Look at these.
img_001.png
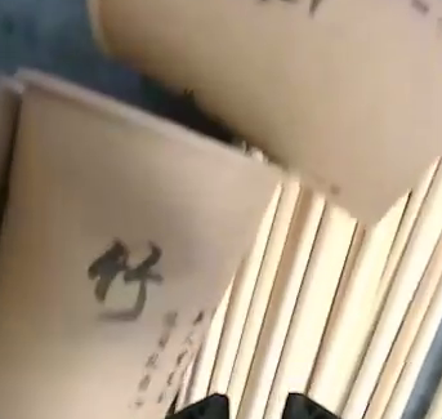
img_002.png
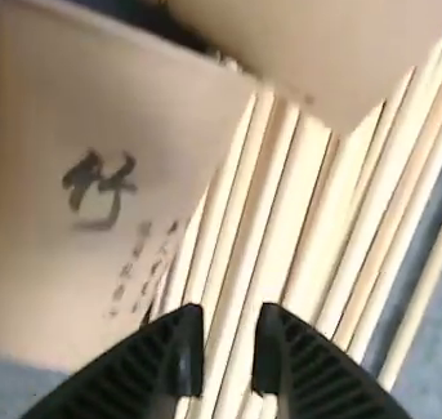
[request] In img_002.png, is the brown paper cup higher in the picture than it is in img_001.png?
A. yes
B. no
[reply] A
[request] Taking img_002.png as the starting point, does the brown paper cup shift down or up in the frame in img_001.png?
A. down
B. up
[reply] A
